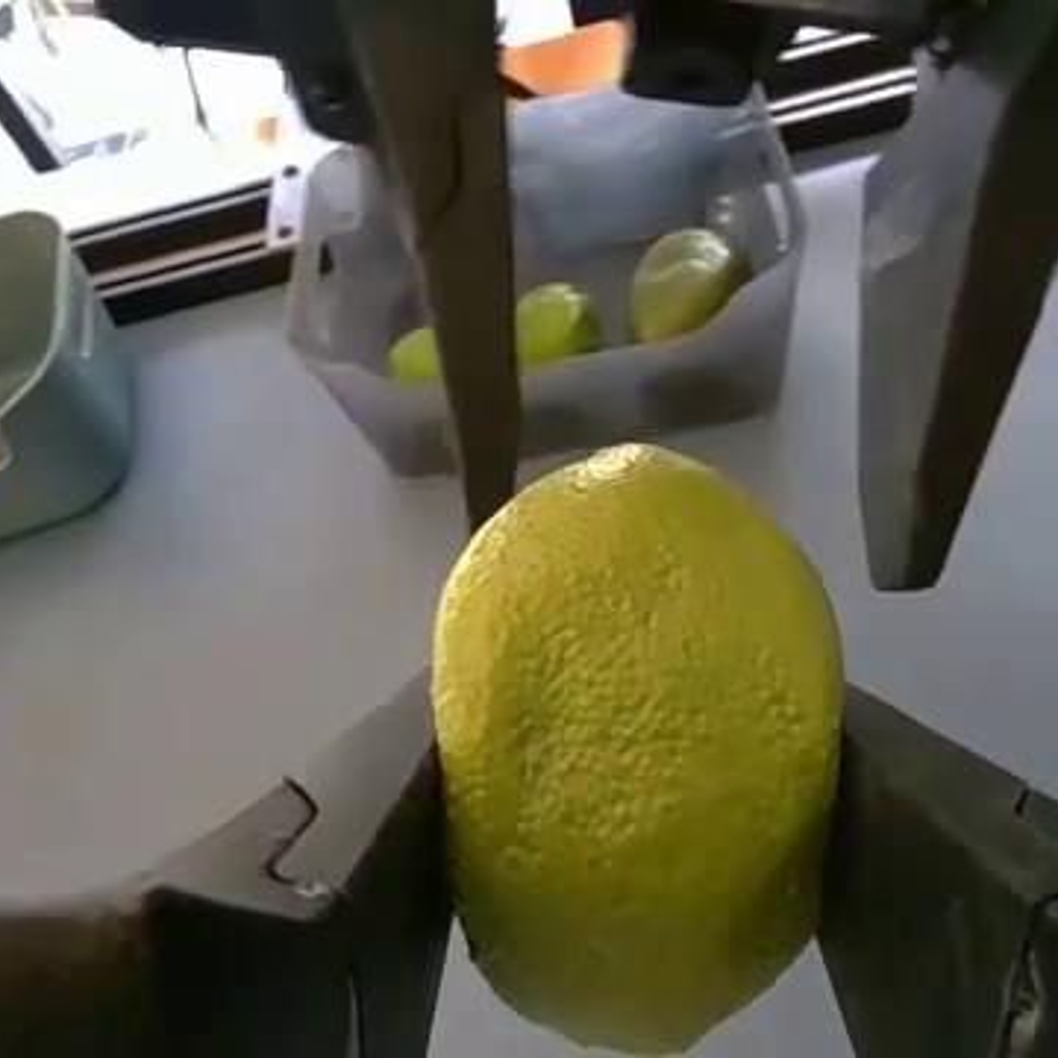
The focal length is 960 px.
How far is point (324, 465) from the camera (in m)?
0.424
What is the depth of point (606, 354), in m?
0.350
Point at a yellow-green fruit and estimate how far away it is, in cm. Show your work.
Location: (695, 265)
Endpoints: (632, 331), (723, 240)
Apparent size = sqrt((723 - 632)^2 + (331 - 240)^2) = 129 px
True size ≈ 5.1 cm
Depth = focal length * true size / apparent size = 960 * 5.1 / 129 = 38.0 cm
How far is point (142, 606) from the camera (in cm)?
39.9
